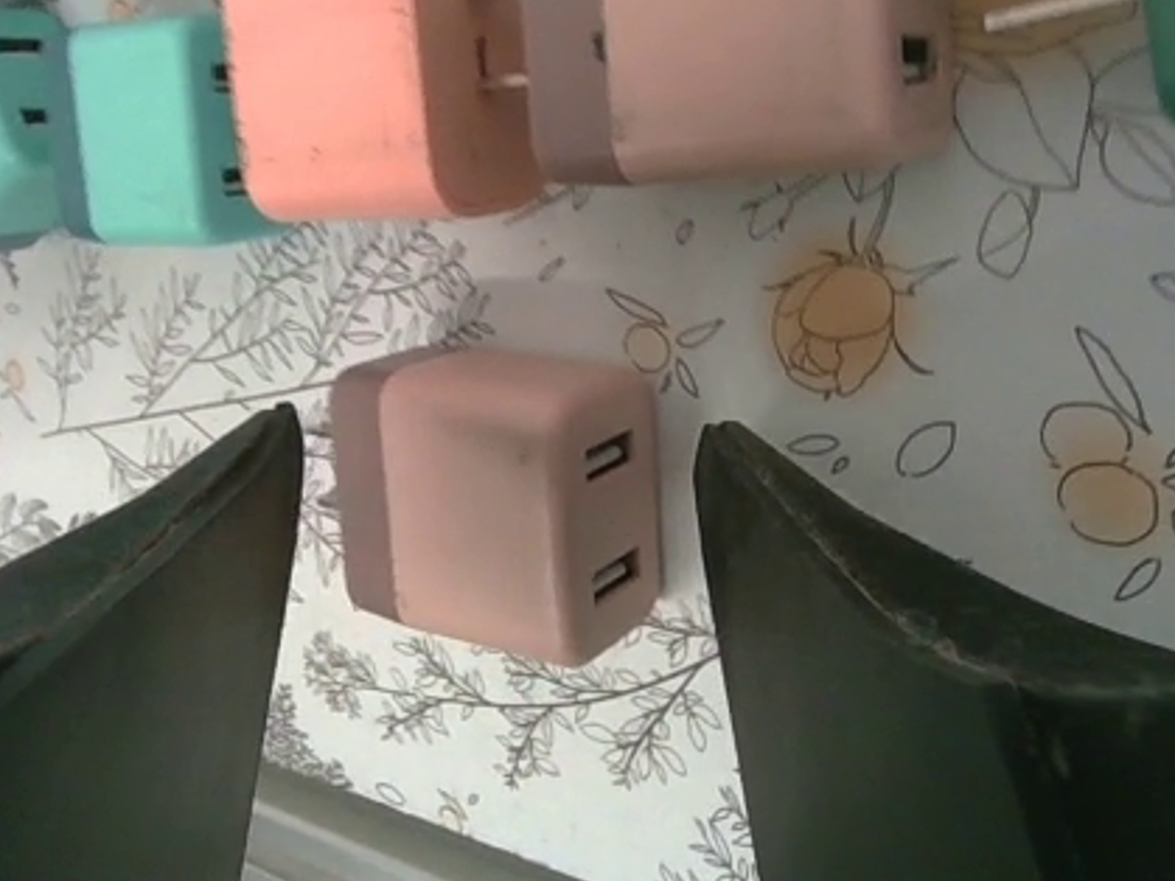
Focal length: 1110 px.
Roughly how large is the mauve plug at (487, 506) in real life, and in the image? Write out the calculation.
Actual size ≈ 4.9 cm
Endpoints: (340, 511), (659, 502)
Size in pixels = √((659 - 340)² + (511 - 502)²) = 319 px
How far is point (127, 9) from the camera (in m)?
0.235
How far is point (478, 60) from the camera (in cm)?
15.6
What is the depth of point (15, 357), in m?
0.296
